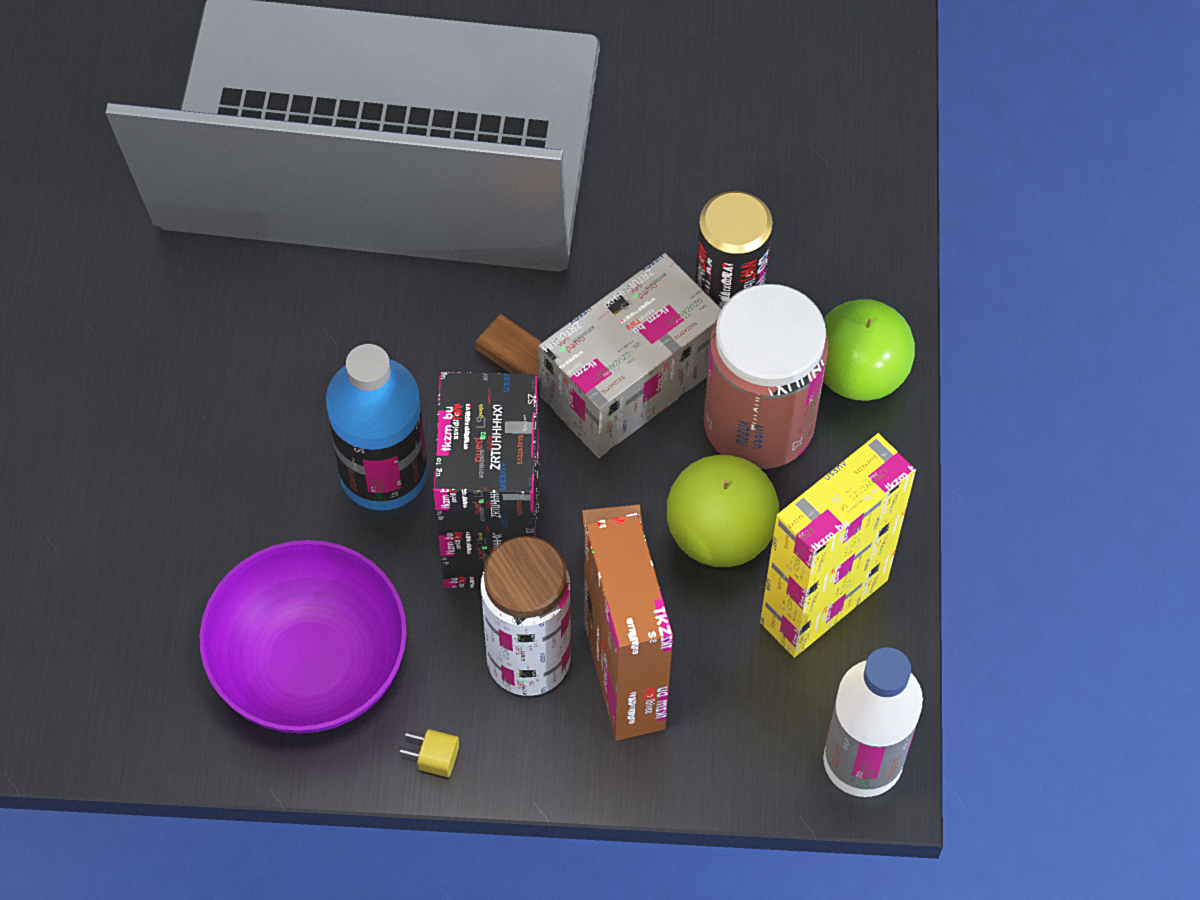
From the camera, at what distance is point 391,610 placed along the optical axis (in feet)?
6.164

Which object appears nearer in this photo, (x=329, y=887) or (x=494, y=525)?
(x=494, y=525)

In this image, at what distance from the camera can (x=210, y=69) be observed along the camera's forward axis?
2.117 metres

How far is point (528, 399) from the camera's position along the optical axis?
1811mm

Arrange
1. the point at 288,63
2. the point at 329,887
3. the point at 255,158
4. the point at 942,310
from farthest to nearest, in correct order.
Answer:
the point at 942,310, the point at 329,887, the point at 288,63, the point at 255,158

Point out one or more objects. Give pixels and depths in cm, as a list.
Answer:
- box (484, 468): 178.7 cm

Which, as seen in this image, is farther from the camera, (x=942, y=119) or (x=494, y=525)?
(x=942, y=119)

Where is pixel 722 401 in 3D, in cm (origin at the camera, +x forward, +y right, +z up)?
(190.0, 8.8, 3.5)

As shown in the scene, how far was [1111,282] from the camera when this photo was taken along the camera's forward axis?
286.2cm

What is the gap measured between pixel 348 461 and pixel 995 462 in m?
1.051

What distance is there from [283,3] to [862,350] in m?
0.576

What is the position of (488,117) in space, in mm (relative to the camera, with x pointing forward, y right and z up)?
(2096, -89, 265)

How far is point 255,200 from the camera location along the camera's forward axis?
198.2 cm

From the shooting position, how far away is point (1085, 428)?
2780 mm

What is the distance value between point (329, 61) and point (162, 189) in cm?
21.2

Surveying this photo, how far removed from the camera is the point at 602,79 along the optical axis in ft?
6.987

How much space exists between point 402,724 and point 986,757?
2.988 feet

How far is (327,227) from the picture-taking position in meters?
2.016
